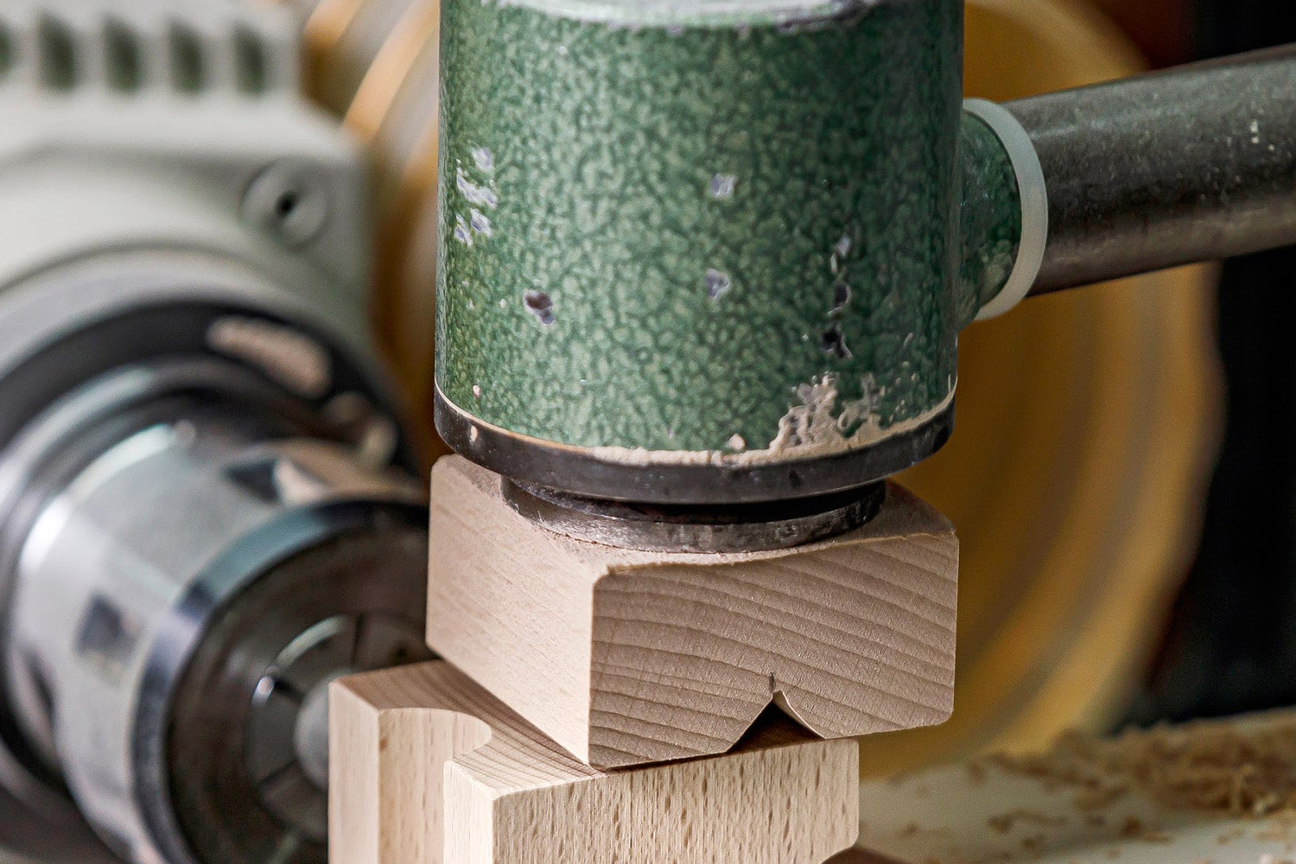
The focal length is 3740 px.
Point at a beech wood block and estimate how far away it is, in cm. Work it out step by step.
Pixel: (693, 628)
Edge pixels: (433, 612), (953, 644)
Span in the image = √((953 - 433)² + (644 - 612)²) = 521 px
Physical span ≈ 6.9 cm
Depth = focal length × physical span / span in the image = 3740 × 6.9 / 521 = 49.5 cm
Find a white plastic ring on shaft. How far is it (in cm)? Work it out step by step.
Pixel: (1026, 201)
Edge pixels: (1000, 104), (1026, 299)
Span in the image = √((1026 - 1000)² + (299 - 104)²) = 197 px
Physical span ≈ 2.6 cm
Depth = focal length × physical span / span in the image = 3740 × 2.6 / 197 = 49.4 cm
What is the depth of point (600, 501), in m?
0.49
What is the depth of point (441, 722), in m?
0.52
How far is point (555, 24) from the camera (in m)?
0.46
